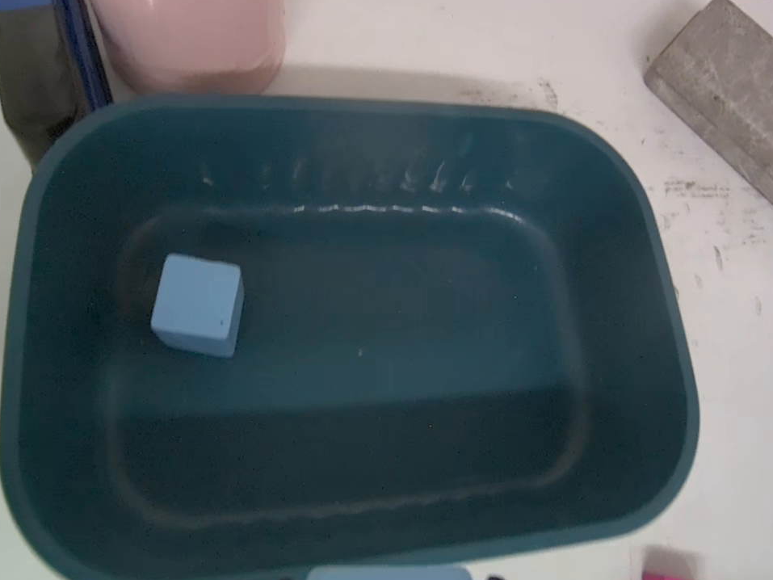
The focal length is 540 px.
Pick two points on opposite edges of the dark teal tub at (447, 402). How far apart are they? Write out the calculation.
Physical span ≈ 24.6 cm
Edge pixels: (4, 366), (672, 289)
Span in the image = √((672 − 4)² + (366 − 289)²) = 672 px
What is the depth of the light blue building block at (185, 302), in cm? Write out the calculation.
Physical span ≈ 3.3 cm
Edge pixels: (156, 297), (240, 313)
Span in the image = √((240 − 156)² + (313 − 297)²) = 86 px
Depth = focal length × physical span / span in the image = 540 × 3.3 / 86 = 20.7 cm
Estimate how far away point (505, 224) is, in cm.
28.7
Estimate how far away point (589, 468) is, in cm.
25.2
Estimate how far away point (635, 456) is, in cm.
22.8
